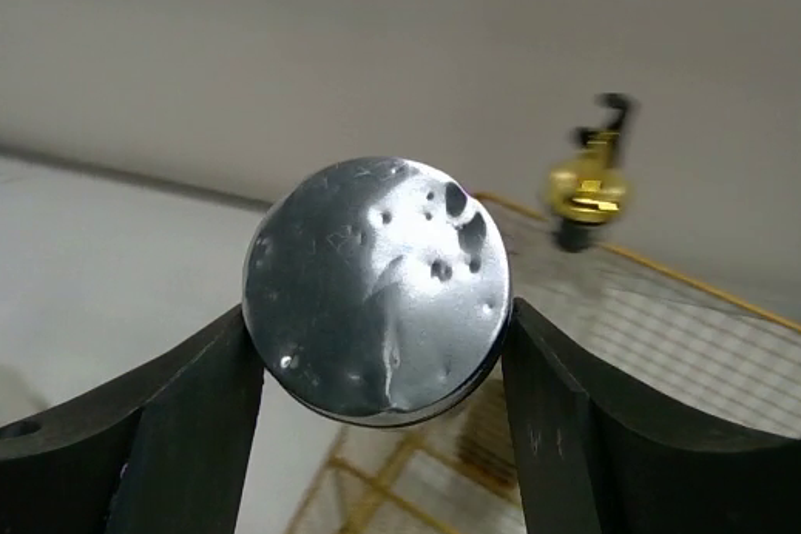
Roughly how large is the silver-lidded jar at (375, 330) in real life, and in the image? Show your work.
Real size ≈ 5.7 cm
Opposite edges: (369, 424), (387, 158)
Apparent size = √((387 - 369)² + (424 - 158)²) = 267 px
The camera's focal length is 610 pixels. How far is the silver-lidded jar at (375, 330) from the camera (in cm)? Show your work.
Depth = focal length · real size / apparent size = 610 · 5.7 / 267 = 13.0 cm
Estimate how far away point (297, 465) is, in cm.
48.1
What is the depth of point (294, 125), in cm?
60.8
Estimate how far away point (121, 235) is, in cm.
65.0
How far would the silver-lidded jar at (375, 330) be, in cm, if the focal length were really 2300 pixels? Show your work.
Depth = focal length · real size / apparent size = 2300 · 5.7 / 267 = 49.1 cm
